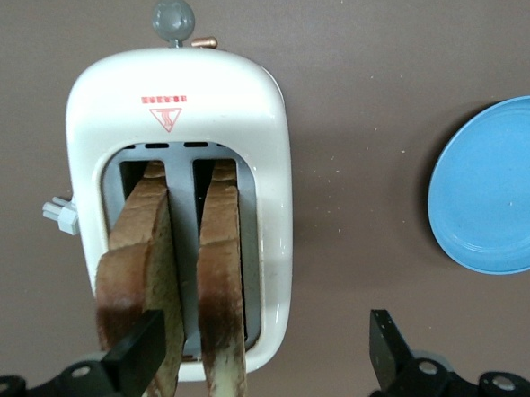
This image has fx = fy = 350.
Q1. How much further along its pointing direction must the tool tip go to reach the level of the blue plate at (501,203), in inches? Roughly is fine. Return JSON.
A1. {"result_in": 9}

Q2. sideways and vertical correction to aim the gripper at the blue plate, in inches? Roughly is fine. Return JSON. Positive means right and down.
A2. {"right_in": 10, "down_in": -1}

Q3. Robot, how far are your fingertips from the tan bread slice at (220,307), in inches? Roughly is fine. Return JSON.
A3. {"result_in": 1}

